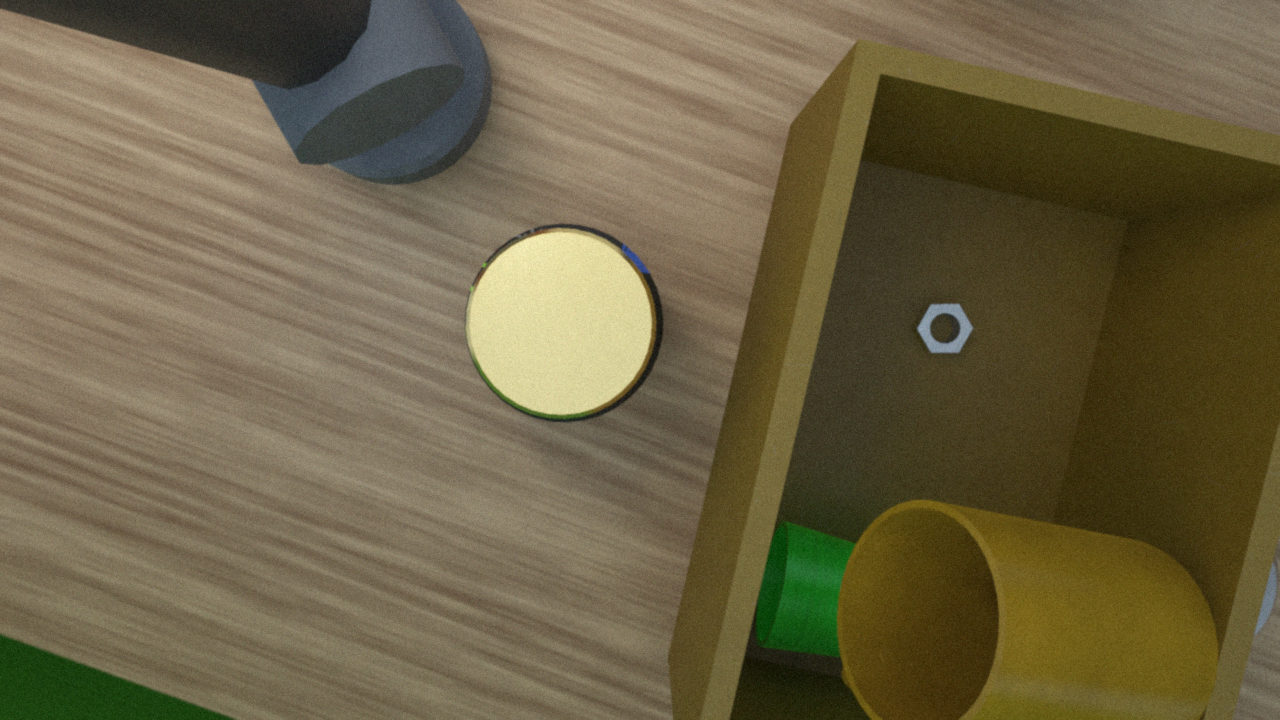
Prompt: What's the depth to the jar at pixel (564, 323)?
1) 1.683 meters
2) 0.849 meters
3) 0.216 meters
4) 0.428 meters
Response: 4

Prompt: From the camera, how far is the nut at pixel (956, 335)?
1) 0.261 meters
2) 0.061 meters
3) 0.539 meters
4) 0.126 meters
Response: 3

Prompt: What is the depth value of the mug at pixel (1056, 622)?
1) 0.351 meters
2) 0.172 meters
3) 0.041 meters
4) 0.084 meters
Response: 1

